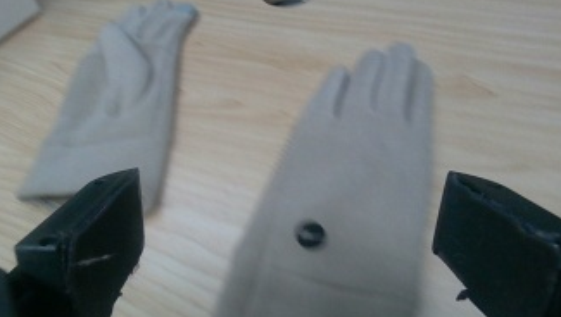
From the camera's viewpoint, is the spot at column 278, row 229 closer in than the spot at column 318, row 102? (Y/N)
Y
The spot at column 251, row 138 or the spot at column 320, row 47: which one is farther away from the camera?
the spot at column 320, row 47
Need to know the nearer one: the spot at column 95, row 304 or the spot at column 171, row 42.
the spot at column 95, row 304
At what distance from the camera does the spot at column 323, row 169 appear?
around 21.1cm
Find the distance between the spot at column 278, row 229 and the spot at column 171, row 42.
around 22.3cm
